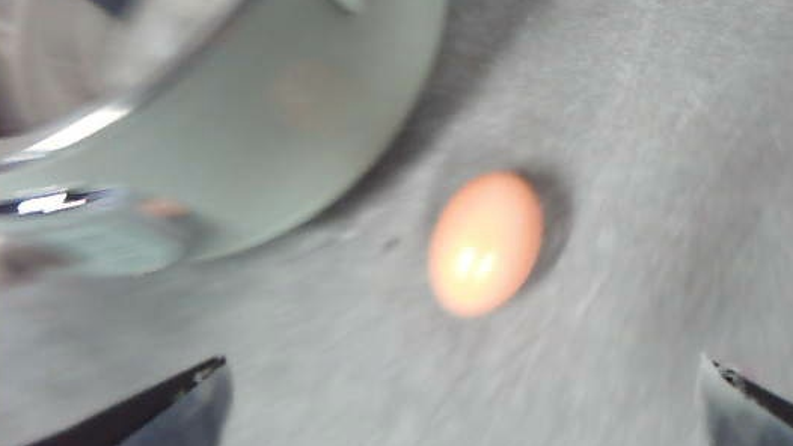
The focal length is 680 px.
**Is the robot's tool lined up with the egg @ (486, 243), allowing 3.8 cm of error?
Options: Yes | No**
Yes

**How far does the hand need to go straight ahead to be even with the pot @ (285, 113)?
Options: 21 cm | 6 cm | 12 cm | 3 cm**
12 cm

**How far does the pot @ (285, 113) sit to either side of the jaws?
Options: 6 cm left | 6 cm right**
6 cm left

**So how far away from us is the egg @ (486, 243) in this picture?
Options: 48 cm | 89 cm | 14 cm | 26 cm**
26 cm

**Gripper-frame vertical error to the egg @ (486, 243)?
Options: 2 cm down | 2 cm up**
2 cm down

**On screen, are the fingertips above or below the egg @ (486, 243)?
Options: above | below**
below

